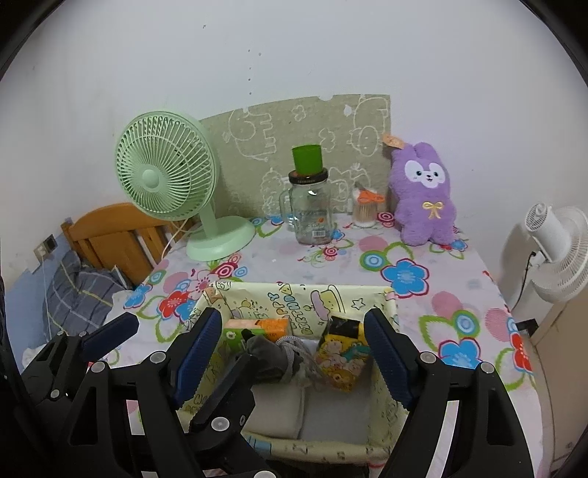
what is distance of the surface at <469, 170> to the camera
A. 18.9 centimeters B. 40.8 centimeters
B
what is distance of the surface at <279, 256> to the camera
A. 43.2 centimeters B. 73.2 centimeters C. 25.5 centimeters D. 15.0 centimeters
A
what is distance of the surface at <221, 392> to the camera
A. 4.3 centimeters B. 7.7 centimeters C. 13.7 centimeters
B
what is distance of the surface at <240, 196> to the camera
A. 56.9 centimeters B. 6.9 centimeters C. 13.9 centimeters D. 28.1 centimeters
A
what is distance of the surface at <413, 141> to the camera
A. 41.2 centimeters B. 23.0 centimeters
A
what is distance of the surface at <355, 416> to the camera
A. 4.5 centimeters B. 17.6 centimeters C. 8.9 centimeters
B
